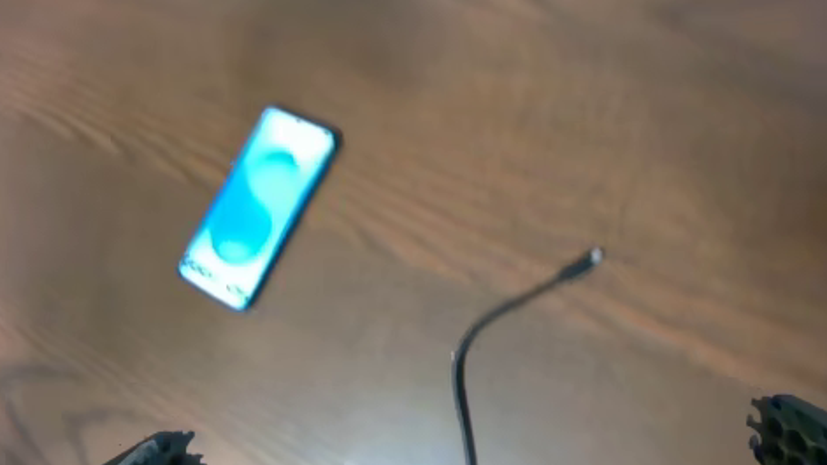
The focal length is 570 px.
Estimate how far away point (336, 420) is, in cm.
40.6
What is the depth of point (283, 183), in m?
0.449
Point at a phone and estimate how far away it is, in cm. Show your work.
Pixel: (280, 165)
Endpoints: (208, 293), (306, 120)
Span in the image = √((306 − 208)² + (293 − 120)²) = 199 px
Actual span ≈ 15.6 cm
Depth = focal length × actual span ÷ span in the image = 570 × 15.6 ÷ 199 = 44.7 cm
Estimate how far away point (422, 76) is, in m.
0.455
